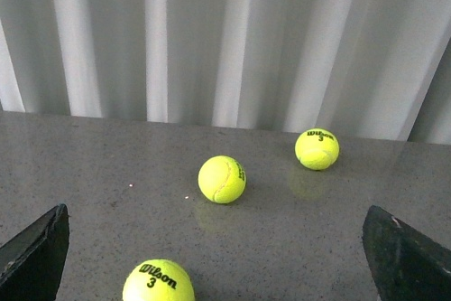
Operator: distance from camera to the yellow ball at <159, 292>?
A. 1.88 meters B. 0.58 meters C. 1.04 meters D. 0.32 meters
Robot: D. 0.32 meters
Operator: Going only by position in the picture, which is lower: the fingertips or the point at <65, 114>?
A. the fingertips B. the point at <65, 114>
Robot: A. the fingertips
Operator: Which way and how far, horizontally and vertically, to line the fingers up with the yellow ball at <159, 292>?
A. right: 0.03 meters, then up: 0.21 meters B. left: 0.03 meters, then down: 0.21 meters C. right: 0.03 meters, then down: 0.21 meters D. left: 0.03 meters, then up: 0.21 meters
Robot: B. left: 0.03 meters, then down: 0.21 meters
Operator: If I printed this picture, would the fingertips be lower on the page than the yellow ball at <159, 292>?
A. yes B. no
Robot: B. no
